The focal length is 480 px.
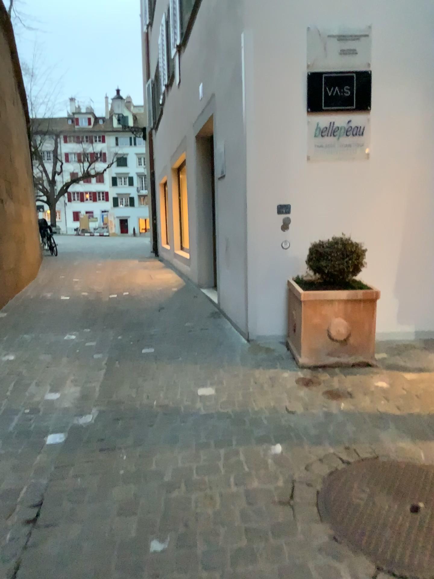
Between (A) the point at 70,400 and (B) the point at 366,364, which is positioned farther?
(B) the point at 366,364

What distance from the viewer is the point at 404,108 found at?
3809mm

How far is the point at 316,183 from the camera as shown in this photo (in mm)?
3877

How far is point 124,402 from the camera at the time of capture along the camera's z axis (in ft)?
9.60

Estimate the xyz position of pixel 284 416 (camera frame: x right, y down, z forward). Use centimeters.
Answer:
(38, 74, 266)

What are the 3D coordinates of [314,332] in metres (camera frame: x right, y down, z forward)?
(0.69, 0.35, 3.38)

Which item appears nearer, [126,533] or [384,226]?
[126,533]

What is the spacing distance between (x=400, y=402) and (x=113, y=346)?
2.31m

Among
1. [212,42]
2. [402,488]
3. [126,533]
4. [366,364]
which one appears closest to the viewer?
[126,533]

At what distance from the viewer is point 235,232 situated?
13.6 ft

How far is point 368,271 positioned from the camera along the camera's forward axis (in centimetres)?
397

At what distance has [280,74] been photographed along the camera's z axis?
3.76 meters

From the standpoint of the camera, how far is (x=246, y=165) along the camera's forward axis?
381 cm

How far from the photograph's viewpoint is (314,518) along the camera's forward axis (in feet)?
6.00

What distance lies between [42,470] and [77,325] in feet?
8.27

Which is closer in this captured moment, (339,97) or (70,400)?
(70,400)

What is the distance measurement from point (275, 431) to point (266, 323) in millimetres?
1556

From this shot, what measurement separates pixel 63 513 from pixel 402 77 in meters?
3.78

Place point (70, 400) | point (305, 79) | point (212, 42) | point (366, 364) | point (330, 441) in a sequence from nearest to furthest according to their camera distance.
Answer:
point (330, 441)
point (70, 400)
point (366, 364)
point (305, 79)
point (212, 42)

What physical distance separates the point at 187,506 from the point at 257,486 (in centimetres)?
32

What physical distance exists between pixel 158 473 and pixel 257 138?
2.66m

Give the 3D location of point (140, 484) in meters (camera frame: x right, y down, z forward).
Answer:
(-0.33, 0.87, 2.07)

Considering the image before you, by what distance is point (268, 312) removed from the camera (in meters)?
3.97
